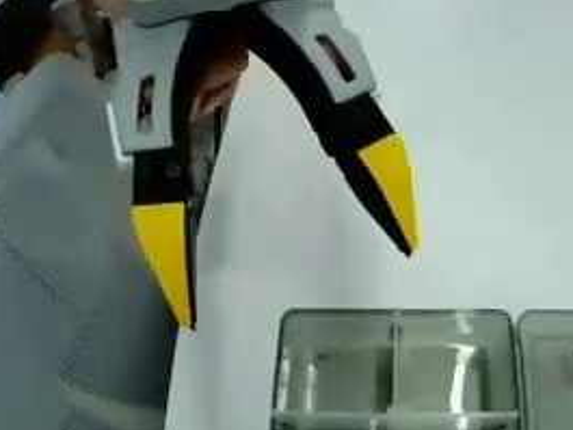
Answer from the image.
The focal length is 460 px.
The spot at 312,65 or the spot at 299,379: which one is farther away from the camera?
Answer: the spot at 299,379
how far away is the spot at 68,83 from the camera in this shot
Report lengths in cm. A rough figure will do.
Answer: 26 centimeters
Is the distance from the camera to the spot at 148,428 greater than the distance to the spot at 349,37? (yes/no)
Answer: yes
What margin of depth does the spot at 494,135 have over the spot at 461,394, in cm? A rough figure will do.
Answer: 10 centimeters
Determine the distance from the spot at 148,428 to the spot at 461,394. Report lengths in cm. A rough figure will do.
Answer: 23 centimeters
